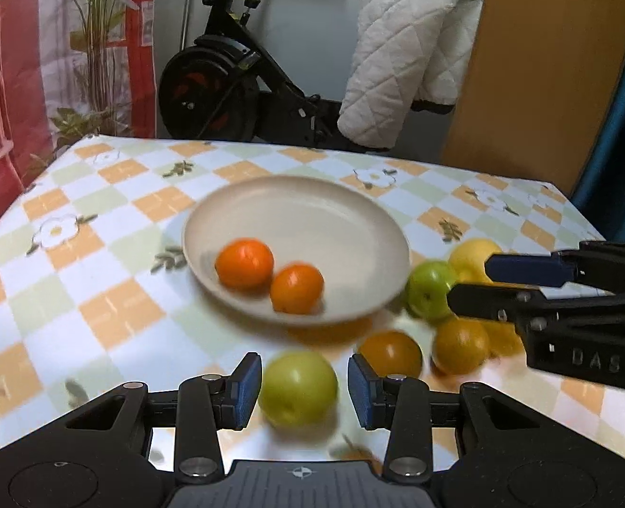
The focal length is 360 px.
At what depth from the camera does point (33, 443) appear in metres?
0.05

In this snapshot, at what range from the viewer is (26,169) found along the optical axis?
65.5 cm

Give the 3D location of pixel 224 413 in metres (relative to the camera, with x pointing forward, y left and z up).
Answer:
(0.097, 0.027, -0.048)

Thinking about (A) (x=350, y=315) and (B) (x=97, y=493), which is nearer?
(B) (x=97, y=493)

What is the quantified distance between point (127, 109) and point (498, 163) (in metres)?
1.00

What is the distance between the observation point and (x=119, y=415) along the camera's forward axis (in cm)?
7.2

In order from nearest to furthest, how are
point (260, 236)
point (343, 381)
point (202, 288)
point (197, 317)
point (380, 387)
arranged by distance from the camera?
point (380, 387), point (343, 381), point (197, 317), point (202, 288), point (260, 236)

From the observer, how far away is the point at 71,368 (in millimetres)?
197

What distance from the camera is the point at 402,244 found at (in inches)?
12.44

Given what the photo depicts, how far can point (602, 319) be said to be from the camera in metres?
0.10

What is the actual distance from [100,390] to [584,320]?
0.27 metres

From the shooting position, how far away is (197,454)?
6.1 cm

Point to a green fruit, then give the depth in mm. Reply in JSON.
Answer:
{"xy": [299, 394], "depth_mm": 175}

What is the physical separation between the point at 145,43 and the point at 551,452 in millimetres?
1163

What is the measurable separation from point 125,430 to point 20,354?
21.9 cm

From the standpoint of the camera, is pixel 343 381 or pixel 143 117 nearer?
pixel 343 381

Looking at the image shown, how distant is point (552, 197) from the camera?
1.819ft

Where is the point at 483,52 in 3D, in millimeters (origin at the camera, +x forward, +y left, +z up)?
(559, -334, 399)
